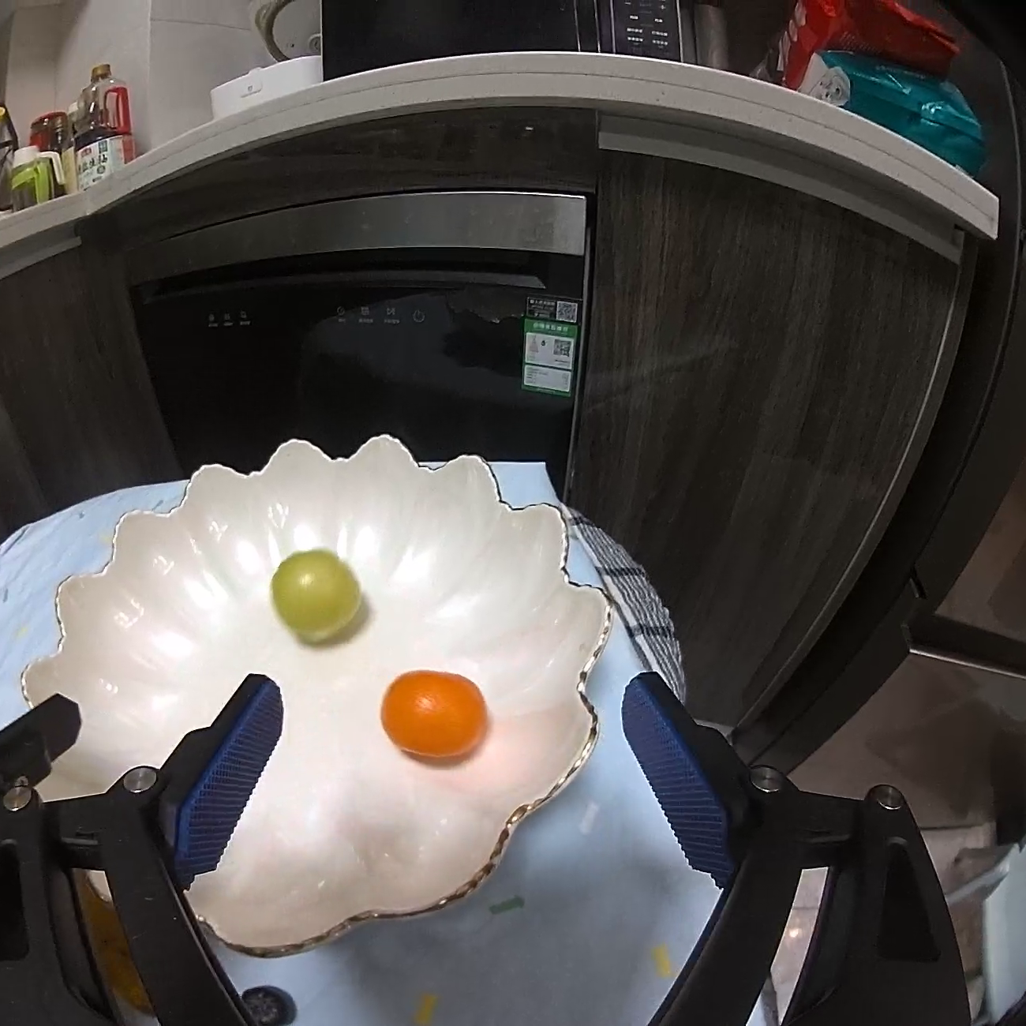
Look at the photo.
(1) If the white scalloped bowl seen at [350, 831] were dragged vertically to the bottom of the photo, would the bottom-right quarter contain it?
A) yes B) no
Solution: B)
(2) Is the claim 'the green round fruit seen at [315, 586] is not on the right side of the photo' correct?
A) no B) yes
Solution: B)
